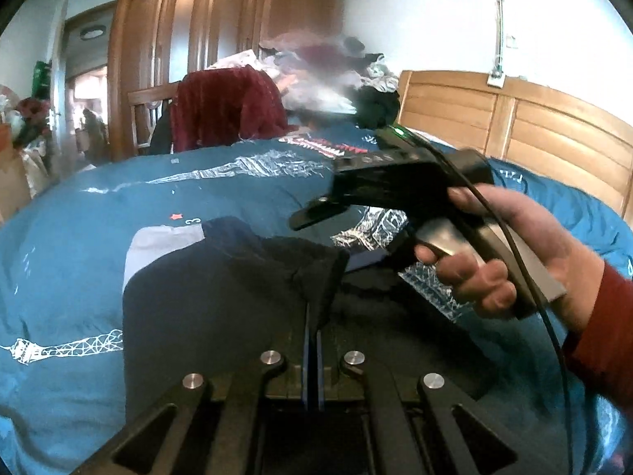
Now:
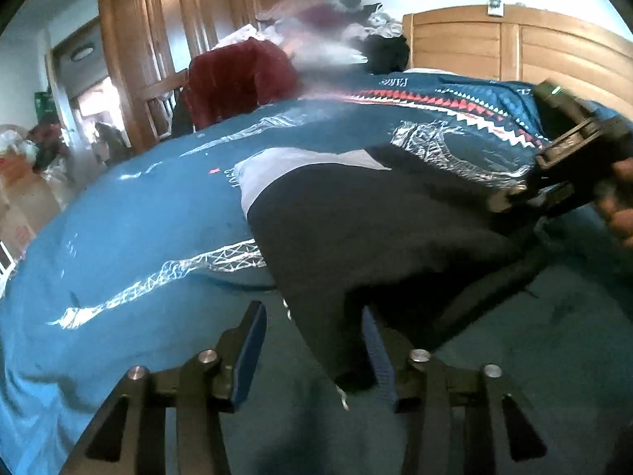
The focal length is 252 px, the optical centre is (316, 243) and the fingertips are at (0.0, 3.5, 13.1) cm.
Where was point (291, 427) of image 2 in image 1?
out of view
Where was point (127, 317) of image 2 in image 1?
[74, 373]
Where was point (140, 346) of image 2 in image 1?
[87, 411]
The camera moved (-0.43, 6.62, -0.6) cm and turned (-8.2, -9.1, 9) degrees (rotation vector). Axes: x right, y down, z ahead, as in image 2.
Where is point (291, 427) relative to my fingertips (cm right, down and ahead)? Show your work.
In image 1: out of view, so can't triangulate
Estimated depth ≈ 11.8 cm
Right of the camera ≈ -1.4 cm
Down from the camera ≈ 10.7 cm
Offset = (right, down, depth) − fingertips = (-1.4, 10.7, 11.8) − (0.0, 3.5, 13.1) = (-1.4, 7.2, -1.3) cm
Between the fingers? no
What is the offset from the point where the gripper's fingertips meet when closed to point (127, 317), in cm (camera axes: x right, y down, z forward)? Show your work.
In image 1: (74, 373)
Lens distortion: too large to triangulate
Estimated depth ≈ 19.1 cm
Right of the camera ≈ -18.8 cm
Down from the camera ≈ 7.3 cm
Offset = (right, down, depth) − fingertips = (-18.8, 7.3, 19.1) − (0.0, 3.5, 13.1) = (-18.8, 3.8, 6.0) cm
Between the fingers? no
